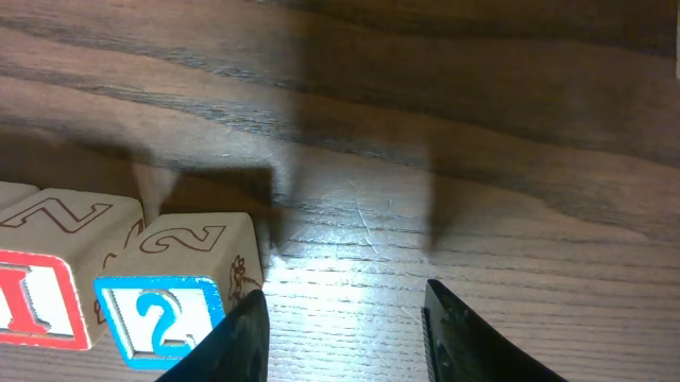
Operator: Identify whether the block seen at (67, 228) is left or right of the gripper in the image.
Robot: Left.
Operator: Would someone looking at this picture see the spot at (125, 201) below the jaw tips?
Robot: No.
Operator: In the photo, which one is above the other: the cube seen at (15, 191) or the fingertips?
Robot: The cube seen at (15, 191).
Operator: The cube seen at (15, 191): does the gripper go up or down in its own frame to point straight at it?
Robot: Up.
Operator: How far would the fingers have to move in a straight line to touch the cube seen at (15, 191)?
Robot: Roughly 3.9 inches.
